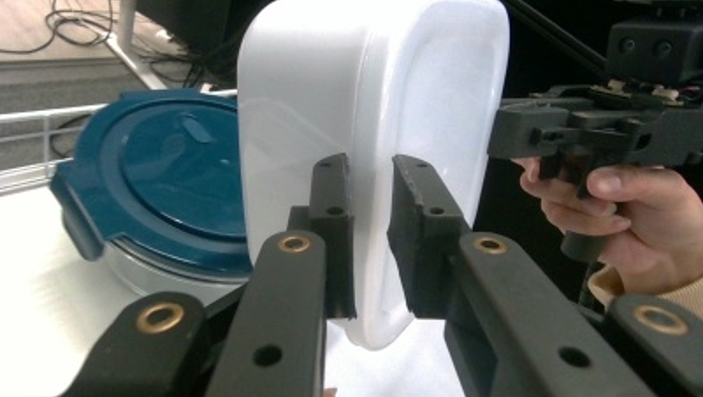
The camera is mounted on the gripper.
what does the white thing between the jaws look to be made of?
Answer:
Smooth plastic, by the look of it
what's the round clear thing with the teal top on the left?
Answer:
It looks like a food storage container with a clip-on lid.
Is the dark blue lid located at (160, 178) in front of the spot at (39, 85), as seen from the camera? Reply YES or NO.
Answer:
YES
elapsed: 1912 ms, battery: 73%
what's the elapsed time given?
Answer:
1912 ms
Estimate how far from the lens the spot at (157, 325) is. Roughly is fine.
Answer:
Approx. 6 centimetres
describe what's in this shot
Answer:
A black gripper holds a white plastic container upright, with a teal-lidded round container to the left and a hand holding another black device on the right.
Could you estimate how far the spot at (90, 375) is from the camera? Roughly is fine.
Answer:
Approx. 5 centimetres
